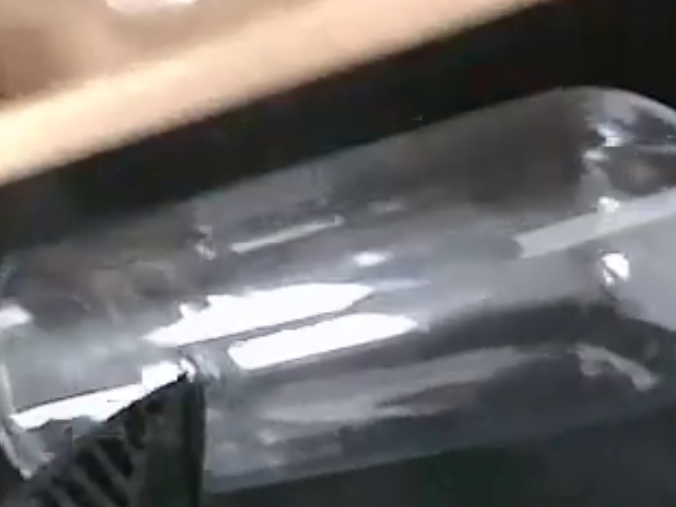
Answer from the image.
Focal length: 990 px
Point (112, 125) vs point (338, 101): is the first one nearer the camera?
Yep
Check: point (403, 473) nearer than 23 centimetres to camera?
Yep
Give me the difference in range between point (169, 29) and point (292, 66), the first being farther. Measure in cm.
5.1
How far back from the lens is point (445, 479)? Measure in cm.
16.1
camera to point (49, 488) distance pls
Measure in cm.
10.5
